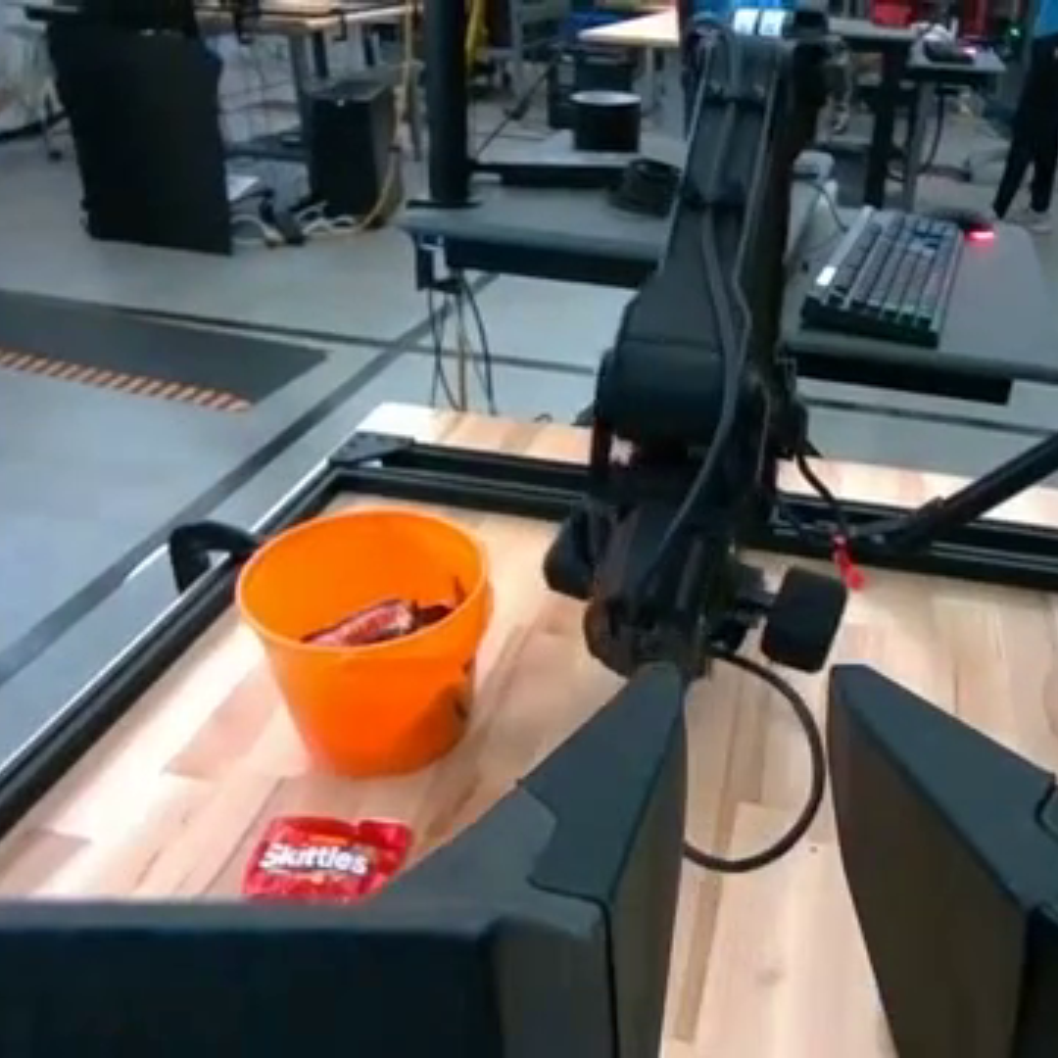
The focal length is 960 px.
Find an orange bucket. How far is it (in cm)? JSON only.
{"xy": [380, 695], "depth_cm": 54.2}
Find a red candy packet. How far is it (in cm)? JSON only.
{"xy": [327, 862], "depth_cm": 51.6}
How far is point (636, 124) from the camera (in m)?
1.440
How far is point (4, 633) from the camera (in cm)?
198.2
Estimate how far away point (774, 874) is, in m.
0.539
